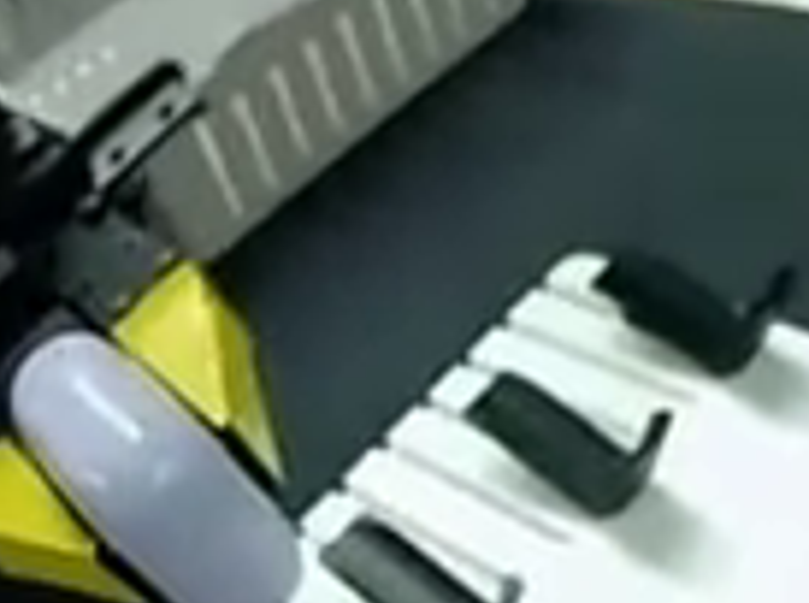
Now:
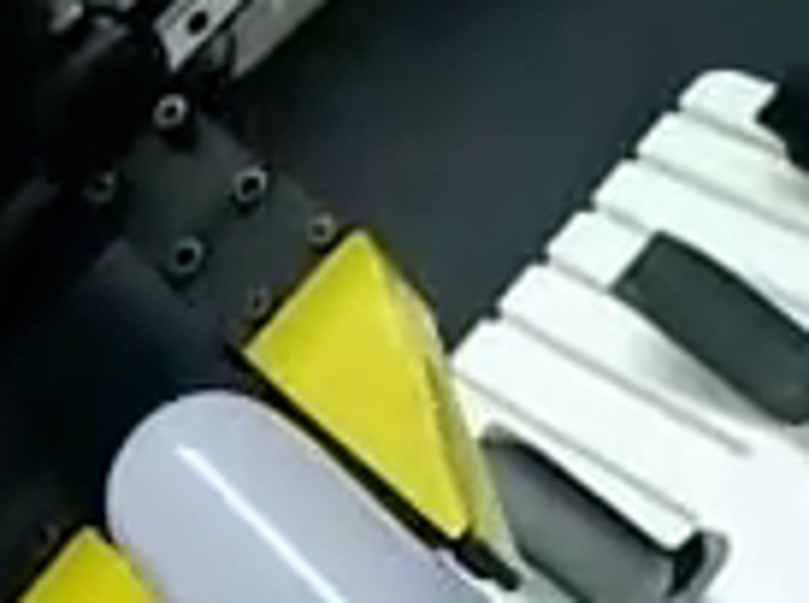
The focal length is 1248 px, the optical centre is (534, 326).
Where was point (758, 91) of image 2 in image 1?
[597, 264]
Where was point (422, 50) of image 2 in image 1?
[349, 244]
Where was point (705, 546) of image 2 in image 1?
[513, 595]
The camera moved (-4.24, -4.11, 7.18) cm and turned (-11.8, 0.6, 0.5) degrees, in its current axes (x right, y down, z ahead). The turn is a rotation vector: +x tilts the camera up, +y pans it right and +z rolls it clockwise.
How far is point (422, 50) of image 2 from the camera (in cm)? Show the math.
Same point in image 1: (349, 244)
Lens distortion: small
Corrected for the turn = (349, 244) rotated by (11.8, -0.6, -0.5) degrees = (327, -20)
Disparity in x = 327 - 422 = -95 px
Pixels from centre = 327 - 534 = -207 px
Depth = (focal length · move right - pixels from centre · move ahead) / disparity = (1248 · (-4.24) - (-207) · 7.18) / (-95) = (-5291.52 - (-1486.26)) / (-95) = -3805.26 / (-95) = 40.1 cm
